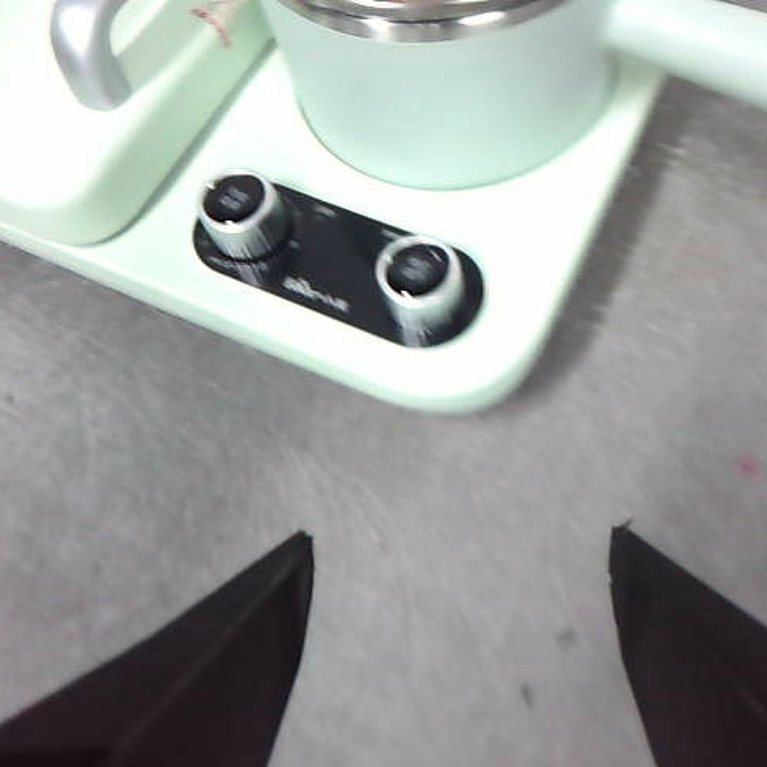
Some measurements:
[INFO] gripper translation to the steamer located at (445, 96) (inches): left by 0, up by 3, forward by 7
